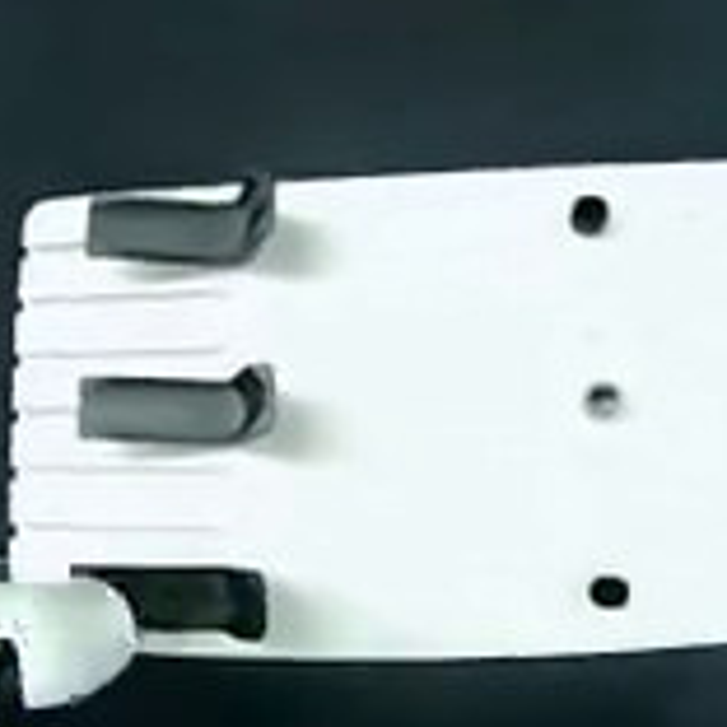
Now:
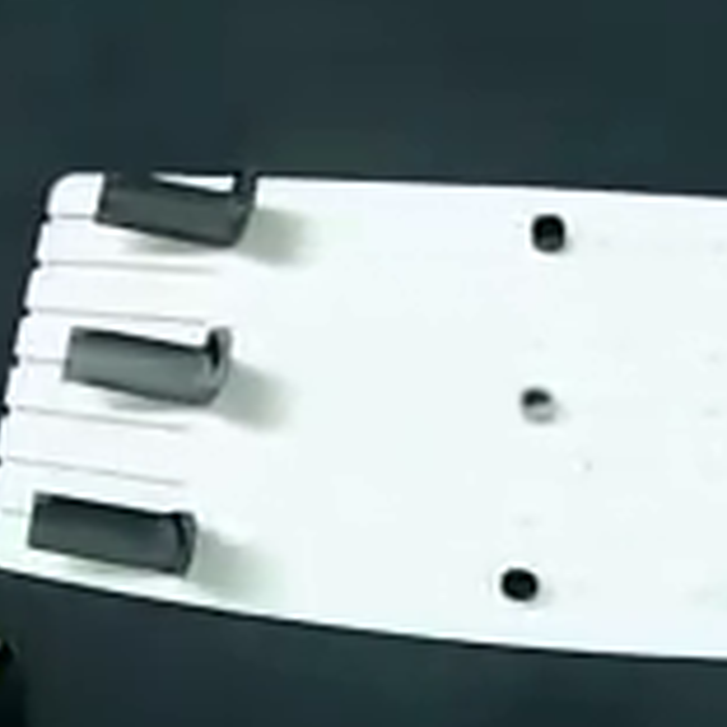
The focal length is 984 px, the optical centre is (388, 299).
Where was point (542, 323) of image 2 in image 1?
[595, 313]
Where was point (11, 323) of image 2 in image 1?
[3, 375]
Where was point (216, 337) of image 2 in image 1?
[253, 374]
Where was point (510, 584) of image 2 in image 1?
[599, 593]
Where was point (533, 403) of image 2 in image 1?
[598, 399]
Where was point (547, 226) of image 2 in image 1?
[587, 208]
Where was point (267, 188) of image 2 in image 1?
[282, 197]
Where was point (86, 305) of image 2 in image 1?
[85, 345]
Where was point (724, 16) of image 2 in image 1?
out of view
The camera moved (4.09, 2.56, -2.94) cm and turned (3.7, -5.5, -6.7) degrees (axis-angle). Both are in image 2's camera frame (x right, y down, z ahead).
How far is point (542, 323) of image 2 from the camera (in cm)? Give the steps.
Same point in image 1: (595, 313)
Lens distortion: small
Corrected for the turn = (595, 313) rotated by (-3.7, 5.5, 6.7) degrees = (690, 408)
Shift in x = 690 - 542 = 148 px
Pixels from centre = 690 - 388 = 302 px
Depth = (focal length × move right - pixels from centre × move ahead) / shift = (984 × 4.09 - 302 × (-2.94)) / 148 = (4024.56 - (-887.88)) / 148 = 4912.44 / 148 = 33.2 cm
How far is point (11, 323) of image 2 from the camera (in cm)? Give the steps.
Same point in image 1: (3, 375)
Lens distortion: too large to triangulate
Depth by eye ≈ 37.9 cm
